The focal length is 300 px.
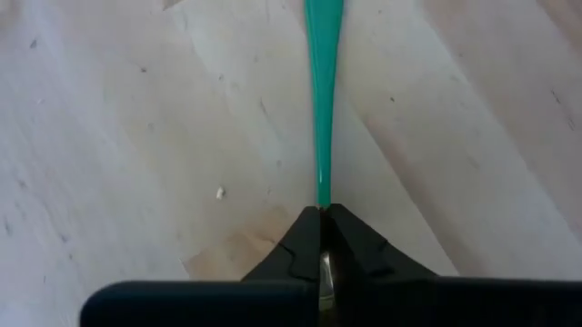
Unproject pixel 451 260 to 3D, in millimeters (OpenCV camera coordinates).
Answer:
(59, 36, 110)

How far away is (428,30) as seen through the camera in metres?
0.118

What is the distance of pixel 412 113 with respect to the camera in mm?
115

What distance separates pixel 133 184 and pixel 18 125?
0.168 ft

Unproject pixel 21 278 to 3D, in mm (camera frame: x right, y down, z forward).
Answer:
(-101, 42, 108)

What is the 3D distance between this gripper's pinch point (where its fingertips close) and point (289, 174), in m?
0.020

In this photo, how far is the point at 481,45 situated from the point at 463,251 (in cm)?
8.2

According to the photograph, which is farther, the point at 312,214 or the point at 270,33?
the point at 270,33

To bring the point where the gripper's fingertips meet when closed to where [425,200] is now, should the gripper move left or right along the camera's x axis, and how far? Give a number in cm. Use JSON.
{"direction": "right", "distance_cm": 4.0}

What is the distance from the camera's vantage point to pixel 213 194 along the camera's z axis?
0.366 feet

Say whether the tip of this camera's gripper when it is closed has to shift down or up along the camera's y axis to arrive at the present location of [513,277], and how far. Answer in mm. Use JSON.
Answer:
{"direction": "down", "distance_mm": 24}

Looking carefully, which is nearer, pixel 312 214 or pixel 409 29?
pixel 312 214

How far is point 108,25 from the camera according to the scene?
0.118 m

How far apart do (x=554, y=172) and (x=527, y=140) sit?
1.6 centimetres

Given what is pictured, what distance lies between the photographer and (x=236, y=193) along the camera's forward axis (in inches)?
4.40

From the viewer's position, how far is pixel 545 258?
0.111m

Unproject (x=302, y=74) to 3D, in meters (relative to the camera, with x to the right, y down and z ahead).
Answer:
(0.003, -0.036, 0.116)

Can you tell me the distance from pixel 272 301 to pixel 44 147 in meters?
0.124

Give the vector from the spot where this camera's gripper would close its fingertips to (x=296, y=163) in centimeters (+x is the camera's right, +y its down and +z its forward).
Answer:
(-0.9, -2.0, 0.4)

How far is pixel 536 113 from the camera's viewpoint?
11.6 centimetres

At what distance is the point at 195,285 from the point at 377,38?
11.5 cm

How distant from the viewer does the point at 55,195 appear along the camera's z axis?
11.1cm

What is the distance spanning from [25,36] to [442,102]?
16.8 centimetres

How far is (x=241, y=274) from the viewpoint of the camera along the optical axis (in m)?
0.109
